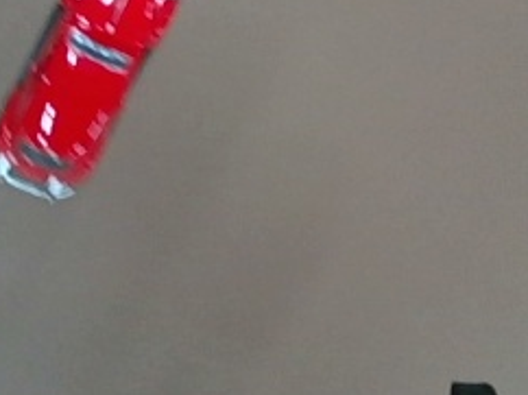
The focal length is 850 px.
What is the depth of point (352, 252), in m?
0.424
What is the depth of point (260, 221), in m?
0.410
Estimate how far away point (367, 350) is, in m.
0.442
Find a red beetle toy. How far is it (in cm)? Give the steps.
Location: (116, 7)
Edge pixels: (37, 46), (126, 92)
Span in the image = √((126 - 37)² + (92 - 46)²) = 100 px
Actual span ≈ 4.2 cm
Depth = focal length × actual span / span in the image = 850 × 4.2 / 100 = 35.7 cm
